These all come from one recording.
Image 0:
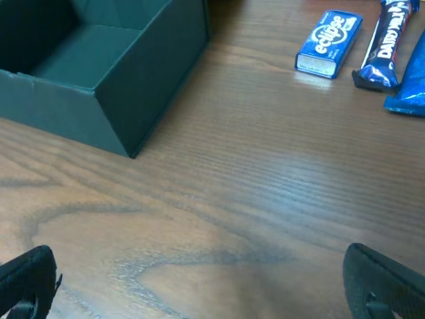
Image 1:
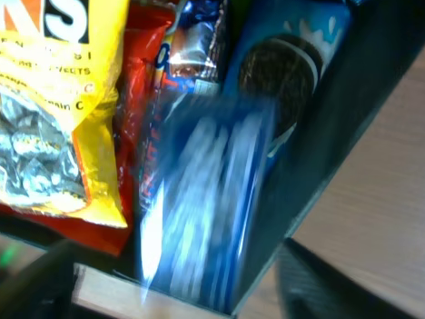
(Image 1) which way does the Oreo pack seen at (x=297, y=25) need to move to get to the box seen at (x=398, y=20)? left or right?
right
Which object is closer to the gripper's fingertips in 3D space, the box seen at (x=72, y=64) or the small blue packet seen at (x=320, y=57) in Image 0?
small blue packet
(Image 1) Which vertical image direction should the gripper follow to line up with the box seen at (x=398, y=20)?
up
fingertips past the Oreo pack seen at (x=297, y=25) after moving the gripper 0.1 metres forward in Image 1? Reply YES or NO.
YES
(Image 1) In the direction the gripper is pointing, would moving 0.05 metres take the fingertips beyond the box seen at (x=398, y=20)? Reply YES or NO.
YES
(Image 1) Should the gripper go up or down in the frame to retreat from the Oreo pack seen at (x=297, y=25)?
down
